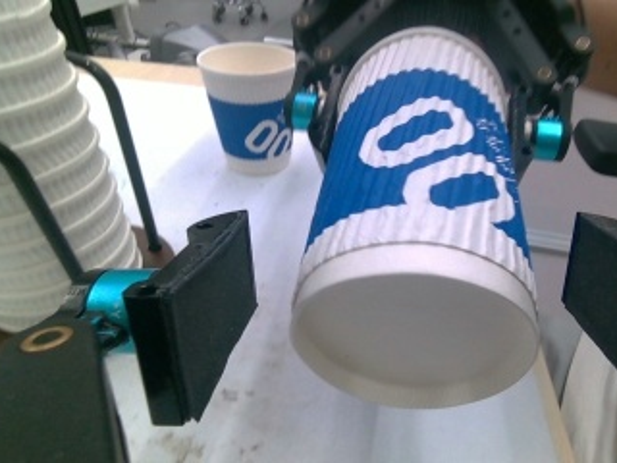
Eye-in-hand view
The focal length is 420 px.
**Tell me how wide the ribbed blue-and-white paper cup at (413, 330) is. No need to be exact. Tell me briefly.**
Roughly 0.05 m.

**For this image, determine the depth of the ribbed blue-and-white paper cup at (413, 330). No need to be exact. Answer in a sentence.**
Its depth is about 0.10 m.

